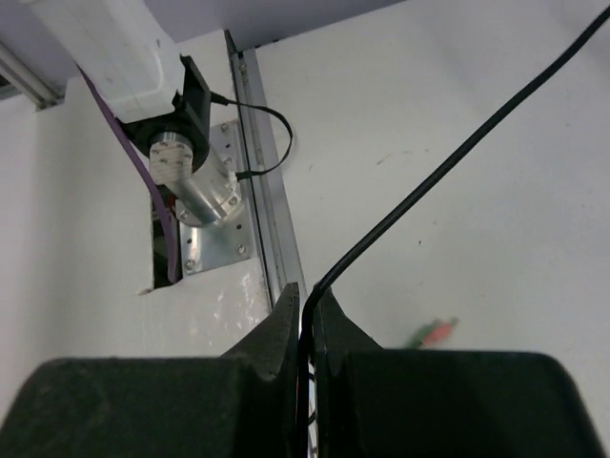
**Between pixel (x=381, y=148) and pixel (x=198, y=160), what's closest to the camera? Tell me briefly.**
Pixel (x=198, y=160) is closer.

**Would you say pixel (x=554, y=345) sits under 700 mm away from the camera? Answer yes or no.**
Yes.

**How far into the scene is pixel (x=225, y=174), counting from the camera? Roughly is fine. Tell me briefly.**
It's 412 mm away.

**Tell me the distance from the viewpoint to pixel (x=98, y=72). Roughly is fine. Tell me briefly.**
Maybe 259 mm.

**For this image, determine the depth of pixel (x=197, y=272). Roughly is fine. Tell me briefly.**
Around 405 mm.

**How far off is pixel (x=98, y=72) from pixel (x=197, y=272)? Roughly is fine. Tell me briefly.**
I get 215 mm.

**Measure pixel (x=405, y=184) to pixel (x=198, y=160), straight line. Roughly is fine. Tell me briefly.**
Estimated: 217 mm.

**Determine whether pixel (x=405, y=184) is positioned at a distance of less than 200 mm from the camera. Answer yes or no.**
No.

